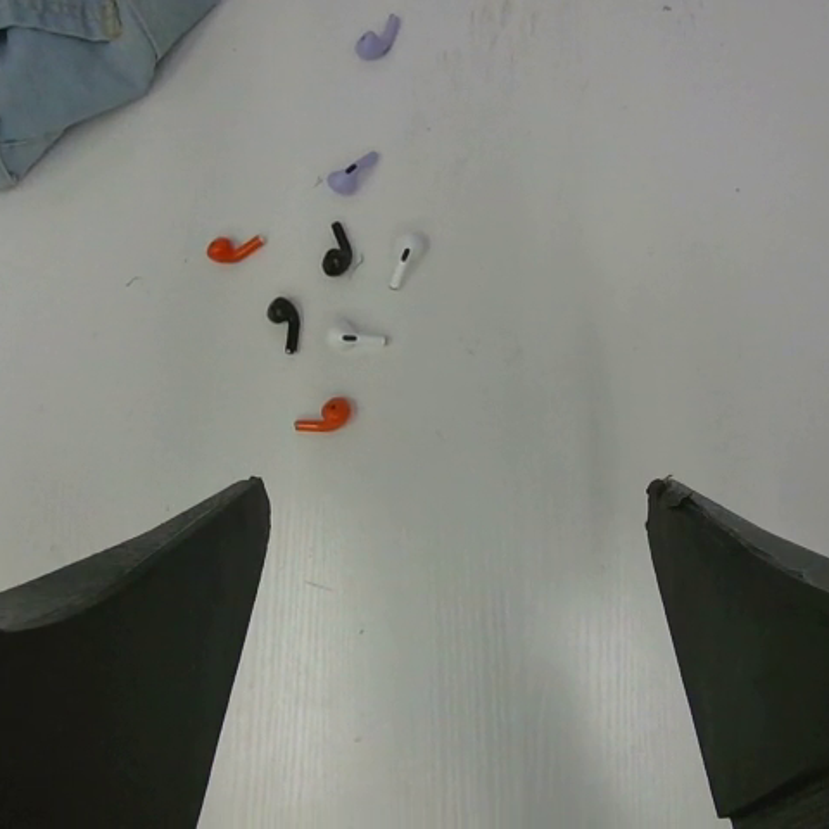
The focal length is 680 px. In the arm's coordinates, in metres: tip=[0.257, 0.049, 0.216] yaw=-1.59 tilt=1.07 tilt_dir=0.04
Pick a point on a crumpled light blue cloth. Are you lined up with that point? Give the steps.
Crumpled light blue cloth: pixel (33, 71)
Spot straight below the gripper: (504, 517)
Offset right in the picture ~ -0.258 m
Offset up in the picture ~ 0.247 m
Picture right, in the arm's axes = (cos(yaw), sin(yaw)) = (cos(-1.59), sin(-1.59)) = (-0.019, -1.000)
Picture up, in the arm's axes = (-sin(yaw), cos(yaw)) = (1.000, -0.019)
Move = offset right * picture right + offset up * picture up = -0.258 * (-0.019, -1.000) + 0.247 * (1.000, -0.019) = (0.252, 0.253) m
New position = tip + move = (0.257, 0.049) + (0.252, 0.253) = (0.509, 0.302) m
Length of the move = sqrt(0.252**2 + 0.253**2) = 0.357 m
Lined up (within 0.02 m)? 0.357 >= 0.02, so no
